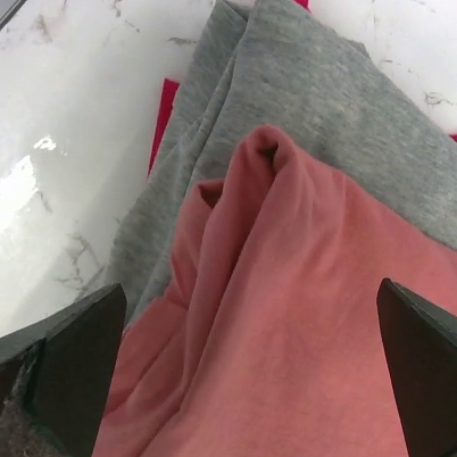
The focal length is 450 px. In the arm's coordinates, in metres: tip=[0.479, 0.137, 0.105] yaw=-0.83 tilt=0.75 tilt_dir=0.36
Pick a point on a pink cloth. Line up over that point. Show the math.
Pink cloth: at (251, 399)
Spot straight below the gripper: (249, 295)
Offset right in the picture ~ 0.006 m
Offset up in the picture ~ -0.047 m
Picture right, in the arm's axes = (cos(yaw), sin(yaw)) = (cos(-0.83), sin(-0.83)) = (0.675, -0.738)
Picture up, in the arm's axes = (-sin(yaw), cos(yaw)) = (0.738, 0.675)
Move = offset right * picture right + offset up * picture up = 0.006 * (0.675, -0.738) + (-0.047) * (0.738, 0.675) = (-0.031, -0.036) m
Target = tip + move = (0.479, 0.137) + (-0.031, -0.036) = (0.448, 0.101) m
Length of the move = sqrt((-0.031)**2 + (-0.036)**2) = 0.048 m
Lined up already (within 0.02 m)? 0.048 >= 0.02, so no
